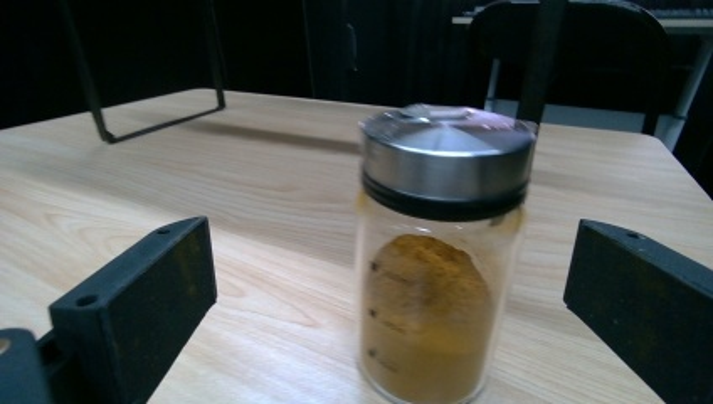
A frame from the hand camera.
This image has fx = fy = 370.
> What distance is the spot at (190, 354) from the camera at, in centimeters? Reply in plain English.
From the viewpoint of this photo, the spot at (190, 354) is 19.2 cm away.
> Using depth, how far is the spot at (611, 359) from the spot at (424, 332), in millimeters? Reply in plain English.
The estimated distance from the spot at (424, 332) to the spot at (611, 359) is 119 mm.
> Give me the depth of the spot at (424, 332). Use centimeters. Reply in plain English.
The depth of the spot at (424, 332) is 14.8 cm.
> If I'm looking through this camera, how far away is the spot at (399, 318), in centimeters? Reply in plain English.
Looking through the camera, the spot at (399, 318) is about 15.0 cm away.
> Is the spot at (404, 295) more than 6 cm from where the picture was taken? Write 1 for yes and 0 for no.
1
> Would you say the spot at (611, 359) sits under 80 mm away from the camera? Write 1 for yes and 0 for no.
0
